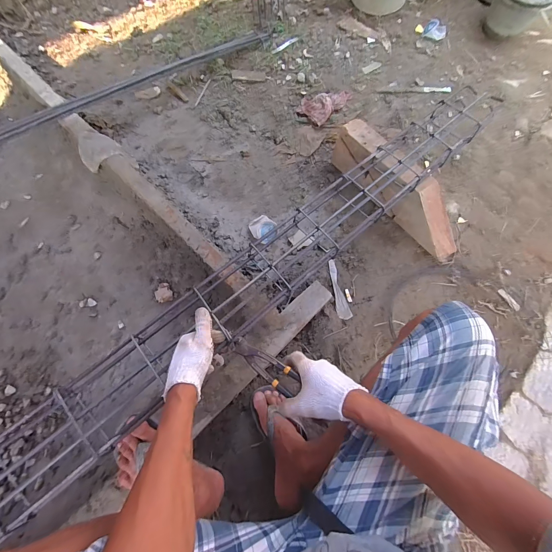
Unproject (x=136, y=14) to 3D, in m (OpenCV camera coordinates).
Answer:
(-0.609, -1.137, 1.243)

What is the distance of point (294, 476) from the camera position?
1.877 ft

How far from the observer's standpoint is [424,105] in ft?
3.499

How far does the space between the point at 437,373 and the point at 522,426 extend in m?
0.475

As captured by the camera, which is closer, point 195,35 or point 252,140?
point 252,140

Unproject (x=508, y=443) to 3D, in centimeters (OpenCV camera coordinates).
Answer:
(55.0, 39.7, 67.6)

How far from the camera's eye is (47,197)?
1.007 metres

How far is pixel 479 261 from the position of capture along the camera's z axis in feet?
2.785

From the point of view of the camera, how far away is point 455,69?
3.699 ft

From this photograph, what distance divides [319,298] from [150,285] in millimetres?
548

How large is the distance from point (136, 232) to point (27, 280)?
1.255 ft

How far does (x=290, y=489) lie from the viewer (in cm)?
56.4

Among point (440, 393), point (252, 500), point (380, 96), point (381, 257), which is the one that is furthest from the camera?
point (380, 96)

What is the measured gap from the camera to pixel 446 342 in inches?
17.42

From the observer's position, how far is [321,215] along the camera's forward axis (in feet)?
3.026

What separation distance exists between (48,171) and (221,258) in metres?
0.806

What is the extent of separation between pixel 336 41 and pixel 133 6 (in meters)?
0.905

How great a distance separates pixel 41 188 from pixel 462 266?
4.690 feet

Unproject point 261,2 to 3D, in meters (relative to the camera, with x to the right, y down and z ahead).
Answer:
(-0.062, -1.140, 1.194)

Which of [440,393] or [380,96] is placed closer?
[440,393]

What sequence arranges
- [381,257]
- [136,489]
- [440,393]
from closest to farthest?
[136,489] → [440,393] → [381,257]

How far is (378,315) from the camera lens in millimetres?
805

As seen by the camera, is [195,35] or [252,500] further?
[195,35]
